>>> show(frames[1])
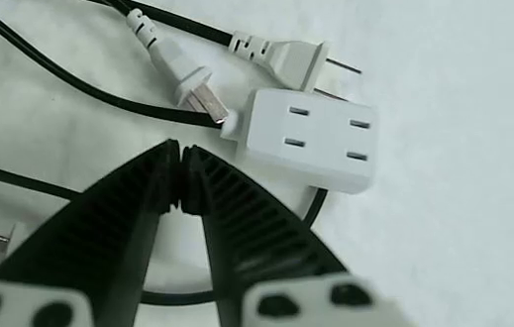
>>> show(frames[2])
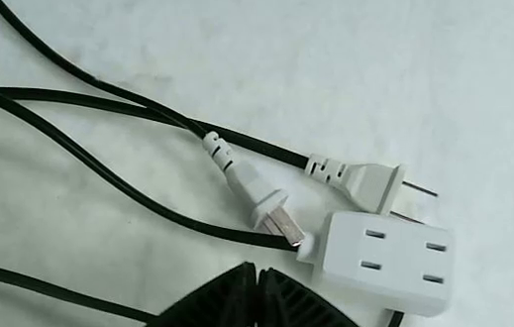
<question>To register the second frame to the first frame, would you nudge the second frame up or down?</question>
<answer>up</answer>
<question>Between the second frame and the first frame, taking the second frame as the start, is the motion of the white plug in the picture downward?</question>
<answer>no</answer>
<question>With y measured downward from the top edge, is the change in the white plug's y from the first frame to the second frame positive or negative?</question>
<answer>positive</answer>
